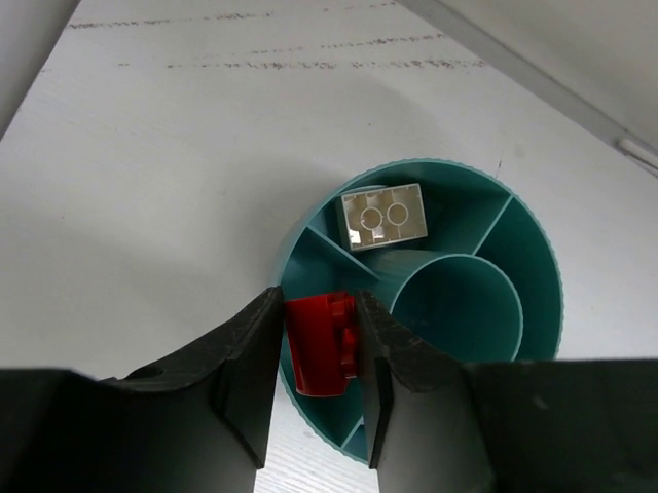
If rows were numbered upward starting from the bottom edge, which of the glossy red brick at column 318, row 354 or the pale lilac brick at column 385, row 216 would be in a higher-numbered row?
the pale lilac brick
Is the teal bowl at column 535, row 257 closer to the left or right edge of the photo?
right
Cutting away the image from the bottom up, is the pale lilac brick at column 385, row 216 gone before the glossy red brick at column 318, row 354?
no
